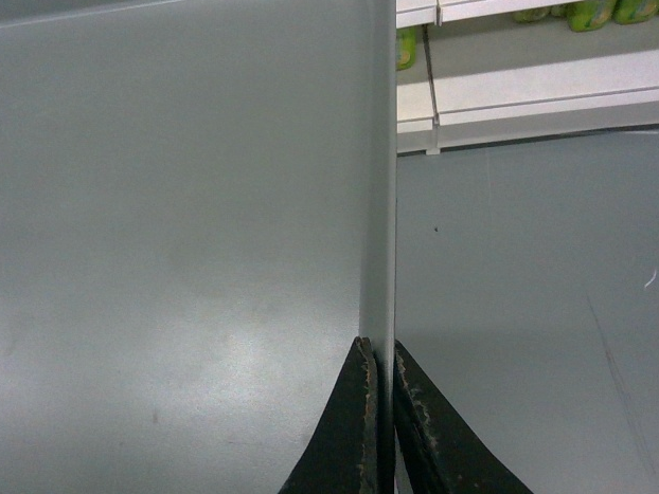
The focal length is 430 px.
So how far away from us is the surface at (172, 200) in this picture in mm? 137
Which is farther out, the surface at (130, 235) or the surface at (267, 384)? surface at (130, 235)
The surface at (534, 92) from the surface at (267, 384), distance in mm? 1076
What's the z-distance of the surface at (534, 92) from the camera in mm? 978
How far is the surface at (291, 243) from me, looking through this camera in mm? 121
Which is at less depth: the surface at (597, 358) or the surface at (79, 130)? surface at (79, 130)
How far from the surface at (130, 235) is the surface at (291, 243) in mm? 53
